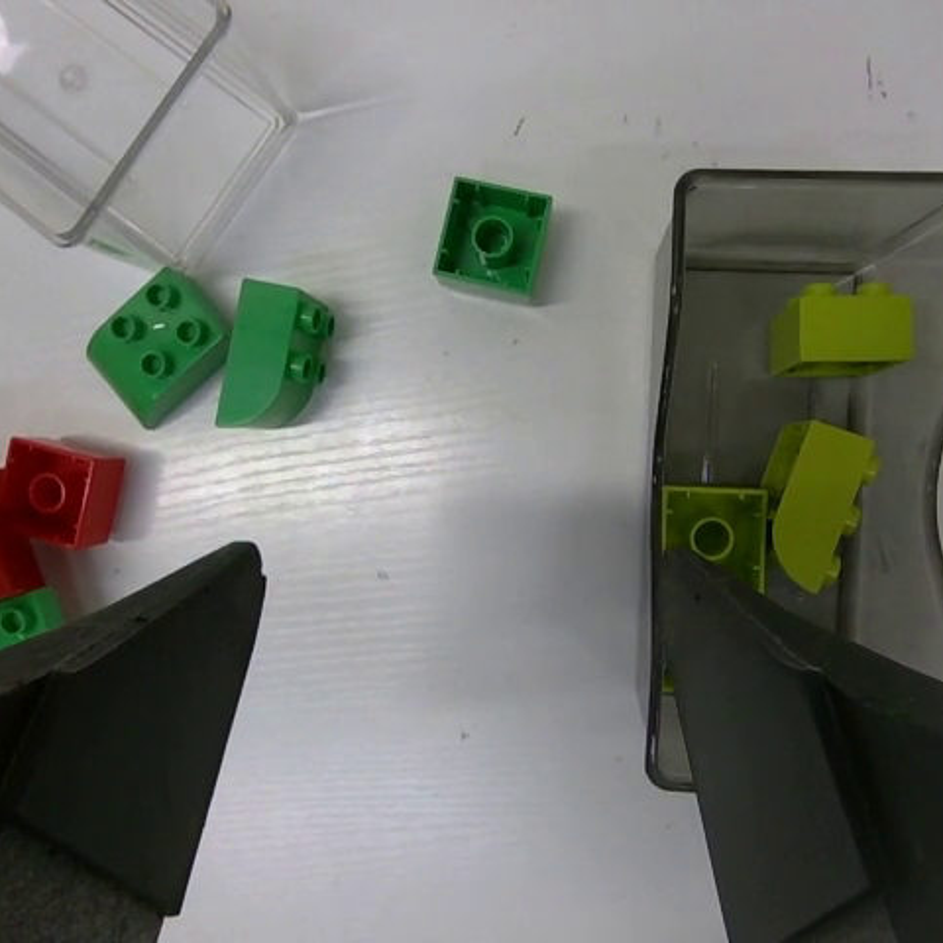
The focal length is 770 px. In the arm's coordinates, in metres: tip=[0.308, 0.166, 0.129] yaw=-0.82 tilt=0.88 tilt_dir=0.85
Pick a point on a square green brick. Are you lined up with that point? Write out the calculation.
Square green brick: at (830, 334)
Spot straight below the gripper: (514, 521)
Gap right in the picture ≈ 0.094 m
Gap up in the picture ≈ 0.057 m
Picture right, in the arm's axes = (cos(yaw), sin(yaw)) = (cos(-0.82), sin(-0.82)) = (0.682, -0.731)
Picture up, in the arm's axes = (-sin(yaw), cos(yaw)) = (0.731, 0.682)
Move = gap right × picture right + gap up × picture up = 0.094 × (0.682, -0.731) + 0.057 × (0.731, 0.682) = (0.106, -0.030) m
Target = tip + move = (0.308, 0.166) + (0.106, -0.030) = (0.414, 0.136) m
Distance to move = √(0.106² + (-0.030)²) = 0.110 m
Lined up (within 0.02 m)? 0.110 ≥ 0.02, so no
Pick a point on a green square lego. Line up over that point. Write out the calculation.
Green square lego: at (494, 224)
Spot straight below the gripper: (514, 521)
Gap right in the picture ≈ -0.005 m
Gap up in the picture ≈ 0.095 m
Picture right, in the arm's axes = (cos(yaw), sin(yaw)) = (cos(-0.82), sin(-0.82)) = (0.682, -0.731)
Picture up, in the arm's axes = (-sin(yaw), cos(yaw)) = (0.731, 0.682)
Move = gap right × picture right + gap up × picture up = -0.005 × (0.682, -0.731) + 0.095 × (0.731, 0.682) = (0.066, 0.068) m
Target = tip + move = (0.308, 0.166) + (0.066, 0.068) = (0.374, 0.234) m
Distance to move = √(0.066² + 0.068²) = 0.095 m
Lined up before the move (within 0.02 m)? 0.095 ≥ 0.02, so no
